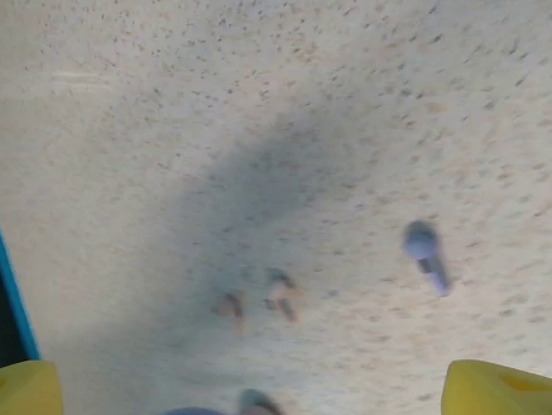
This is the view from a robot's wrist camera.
1. I'd like to know which is nearer the camera: pixel [54, 13] or pixel [297, 138].
pixel [297, 138]
2. What's the spatial distance between pixel [125, 39] and pixel [267, 4] in inches?
around 5.9 inches
3. Depth estimate for pixel [311, 397], please. Measure in inches.
around 13.0 inches
4. Could you estimate how much farther pixel [125, 39] is from the camera than pixel [527, 261] in inches?
around 6.3 inches
5. What depth would a depth sensor at the camera report for pixel [267, 4] in inches?
around 11.3 inches
6. Let me know the depth of pixel [523, 62]. Measure in inches.
around 8.2 inches
7. So how far is pixel [311, 397] from pixel [523, 62] in inches?
around 9.2 inches
